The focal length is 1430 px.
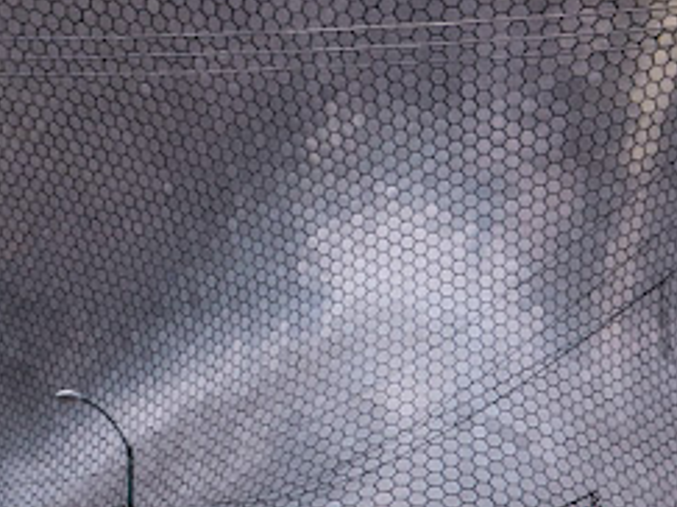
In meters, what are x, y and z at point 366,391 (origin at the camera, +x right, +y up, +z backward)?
(0.78, -3.79, -39.15)

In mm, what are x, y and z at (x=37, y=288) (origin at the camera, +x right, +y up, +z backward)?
(-9225, -1088, -44651)

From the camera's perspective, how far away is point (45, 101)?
4131cm

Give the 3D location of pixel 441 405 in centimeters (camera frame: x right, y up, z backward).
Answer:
(282, -414, -3872)

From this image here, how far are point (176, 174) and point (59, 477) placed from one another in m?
10.4

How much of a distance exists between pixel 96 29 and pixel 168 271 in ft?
23.9

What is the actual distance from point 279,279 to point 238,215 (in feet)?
7.24

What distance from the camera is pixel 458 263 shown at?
39.6m

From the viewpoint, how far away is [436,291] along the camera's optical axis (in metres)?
39.6

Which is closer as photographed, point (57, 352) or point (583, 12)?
point (583, 12)

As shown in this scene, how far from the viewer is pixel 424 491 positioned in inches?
1475

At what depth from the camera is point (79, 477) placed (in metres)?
43.5

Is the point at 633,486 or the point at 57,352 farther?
the point at 57,352

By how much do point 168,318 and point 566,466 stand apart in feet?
41.4

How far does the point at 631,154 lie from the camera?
3869cm

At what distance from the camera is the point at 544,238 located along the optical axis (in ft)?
129

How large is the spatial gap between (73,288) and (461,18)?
14649mm

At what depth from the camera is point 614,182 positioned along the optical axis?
38.9 m

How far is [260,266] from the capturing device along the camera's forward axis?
4103 cm

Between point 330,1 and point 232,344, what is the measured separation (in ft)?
33.4
